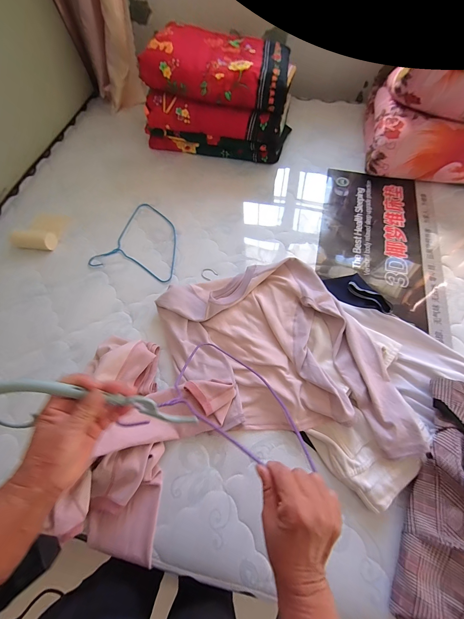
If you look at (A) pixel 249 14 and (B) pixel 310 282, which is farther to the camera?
(A) pixel 249 14

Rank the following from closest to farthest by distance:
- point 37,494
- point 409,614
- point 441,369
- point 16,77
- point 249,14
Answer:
point 37,494 → point 409,614 → point 441,369 → point 16,77 → point 249,14

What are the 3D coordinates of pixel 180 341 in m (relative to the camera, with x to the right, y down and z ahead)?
(-0.137, 0.085, 0.697)

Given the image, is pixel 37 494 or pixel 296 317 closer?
pixel 37 494

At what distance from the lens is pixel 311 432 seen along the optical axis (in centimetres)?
58.8

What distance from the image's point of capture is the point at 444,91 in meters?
0.76

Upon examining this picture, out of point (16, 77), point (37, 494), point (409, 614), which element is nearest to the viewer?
point (37, 494)

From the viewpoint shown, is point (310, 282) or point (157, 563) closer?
point (157, 563)

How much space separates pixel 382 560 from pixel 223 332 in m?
0.57

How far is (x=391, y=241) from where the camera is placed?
2.789 ft

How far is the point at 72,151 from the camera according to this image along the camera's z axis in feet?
3.73

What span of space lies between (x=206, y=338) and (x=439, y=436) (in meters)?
0.56

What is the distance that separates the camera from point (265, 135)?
961 millimetres

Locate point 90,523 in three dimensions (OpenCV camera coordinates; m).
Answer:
(-0.291, 0.442, 0.544)

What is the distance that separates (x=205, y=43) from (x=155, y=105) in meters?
0.28

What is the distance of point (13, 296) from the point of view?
2.599ft

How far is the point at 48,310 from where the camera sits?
0.77m

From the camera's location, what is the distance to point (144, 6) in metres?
1.20

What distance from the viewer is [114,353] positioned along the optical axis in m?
0.63

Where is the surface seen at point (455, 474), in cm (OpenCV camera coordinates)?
(42.0, 31.0, 49.5)

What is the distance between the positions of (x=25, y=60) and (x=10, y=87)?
0.15 m

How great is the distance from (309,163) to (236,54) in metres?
0.46

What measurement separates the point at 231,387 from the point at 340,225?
2.138 feet
